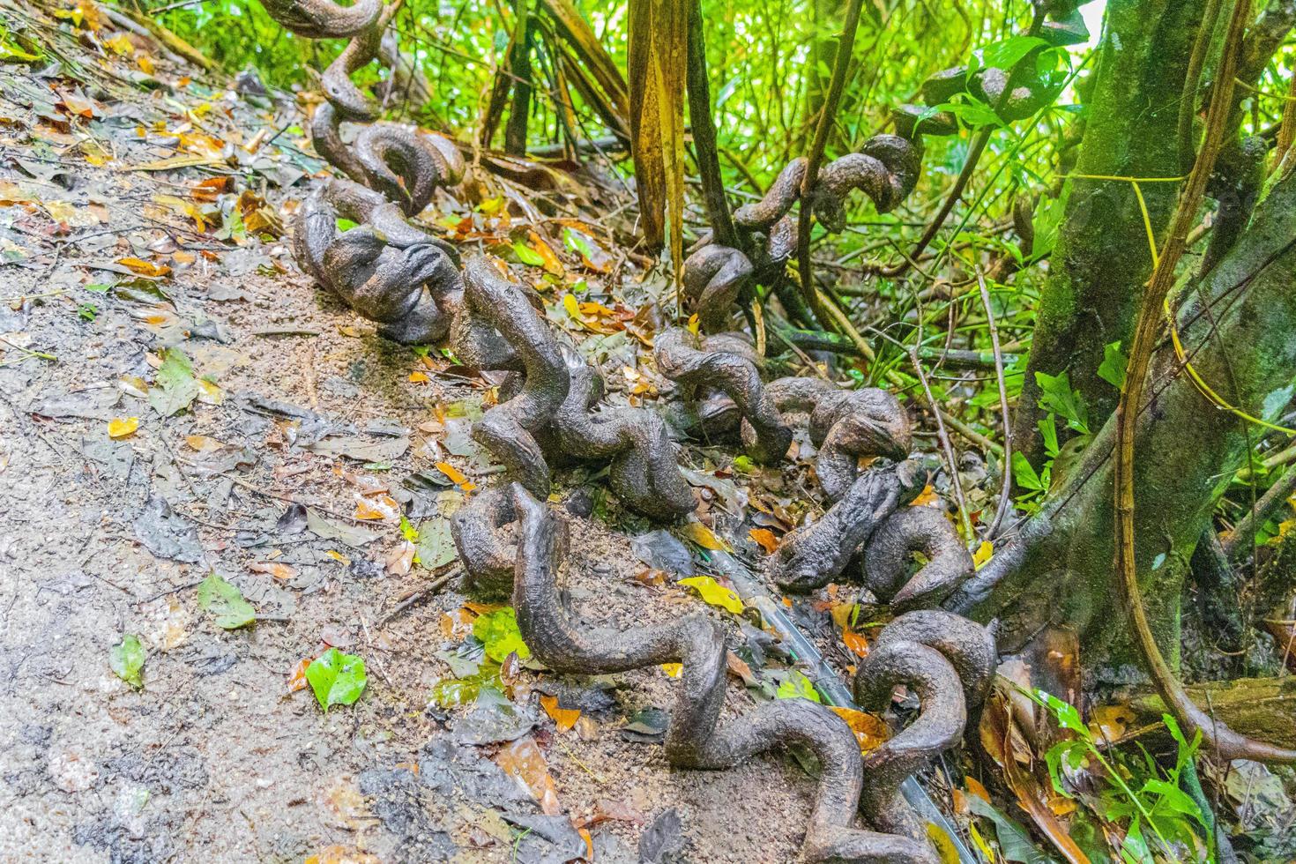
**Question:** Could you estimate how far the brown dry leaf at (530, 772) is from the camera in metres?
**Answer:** 1.20 metres

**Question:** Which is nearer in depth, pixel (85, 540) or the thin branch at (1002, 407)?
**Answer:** Pixel (85, 540)

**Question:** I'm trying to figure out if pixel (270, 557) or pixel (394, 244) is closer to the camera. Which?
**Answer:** Pixel (270, 557)

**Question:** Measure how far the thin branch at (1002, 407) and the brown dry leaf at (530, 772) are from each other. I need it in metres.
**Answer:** 0.97 metres

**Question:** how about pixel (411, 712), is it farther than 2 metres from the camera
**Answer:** No

